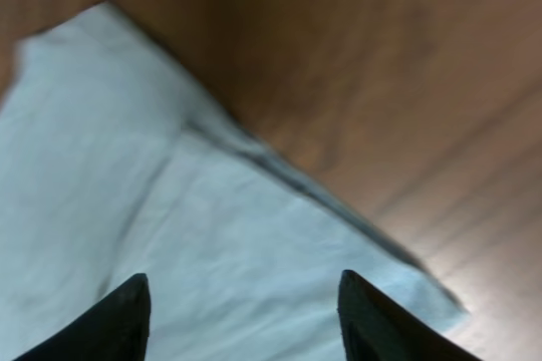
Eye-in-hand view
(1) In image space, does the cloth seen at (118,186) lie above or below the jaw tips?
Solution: above
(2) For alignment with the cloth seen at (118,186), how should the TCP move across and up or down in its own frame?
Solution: left by 80 millimeters and down by 20 millimeters
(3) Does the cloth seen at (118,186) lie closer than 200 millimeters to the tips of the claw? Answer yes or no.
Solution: yes
